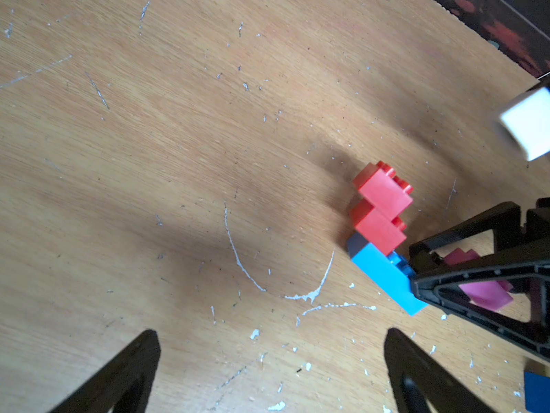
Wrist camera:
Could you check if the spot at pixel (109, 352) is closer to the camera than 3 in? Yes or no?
No.
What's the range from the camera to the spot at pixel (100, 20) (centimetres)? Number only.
18.5
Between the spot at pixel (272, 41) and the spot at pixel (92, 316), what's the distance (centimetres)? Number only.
26.6
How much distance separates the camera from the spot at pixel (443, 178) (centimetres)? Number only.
26.7
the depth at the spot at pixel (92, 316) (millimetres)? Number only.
137
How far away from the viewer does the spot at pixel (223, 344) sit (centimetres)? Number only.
15.6
